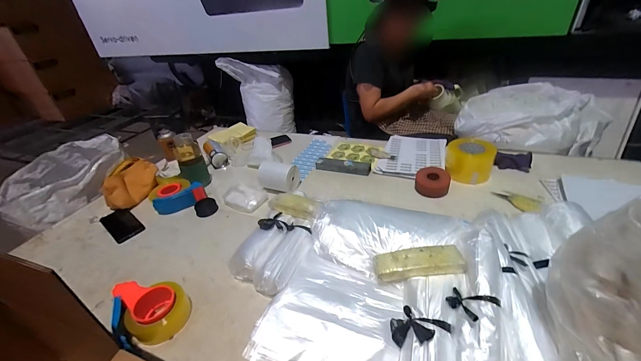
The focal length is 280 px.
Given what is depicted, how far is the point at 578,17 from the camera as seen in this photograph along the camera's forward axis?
149.4cm

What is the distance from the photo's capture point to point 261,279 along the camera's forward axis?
0.602 m

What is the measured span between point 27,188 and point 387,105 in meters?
1.422

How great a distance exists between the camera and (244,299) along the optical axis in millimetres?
615

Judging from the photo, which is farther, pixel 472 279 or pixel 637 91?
pixel 637 91

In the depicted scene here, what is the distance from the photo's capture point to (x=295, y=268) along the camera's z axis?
0.631 meters

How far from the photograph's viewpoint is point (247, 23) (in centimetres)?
204.7

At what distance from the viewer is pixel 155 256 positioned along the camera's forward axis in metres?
0.765

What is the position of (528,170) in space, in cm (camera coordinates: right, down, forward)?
(68.3, -3.3, 91.7)

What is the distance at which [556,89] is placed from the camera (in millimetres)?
1042

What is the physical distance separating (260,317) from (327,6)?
187.1 centimetres

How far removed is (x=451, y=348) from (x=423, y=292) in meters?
0.101

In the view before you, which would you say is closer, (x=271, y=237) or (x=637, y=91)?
(x=271, y=237)

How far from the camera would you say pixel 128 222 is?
0.876 m

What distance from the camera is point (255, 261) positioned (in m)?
0.630

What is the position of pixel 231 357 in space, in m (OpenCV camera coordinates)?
(-0.166, 0.329, 0.518)

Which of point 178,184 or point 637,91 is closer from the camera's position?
point 178,184

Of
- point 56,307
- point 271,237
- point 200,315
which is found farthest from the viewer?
point 56,307

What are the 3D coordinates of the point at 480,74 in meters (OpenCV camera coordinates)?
(1.287, -0.855, 2.246)

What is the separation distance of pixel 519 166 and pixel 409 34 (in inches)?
28.44

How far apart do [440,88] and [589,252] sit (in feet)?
3.710

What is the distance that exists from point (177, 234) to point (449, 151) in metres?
0.887

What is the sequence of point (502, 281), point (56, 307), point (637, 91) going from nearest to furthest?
point (502, 281) < point (56, 307) < point (637, 91)
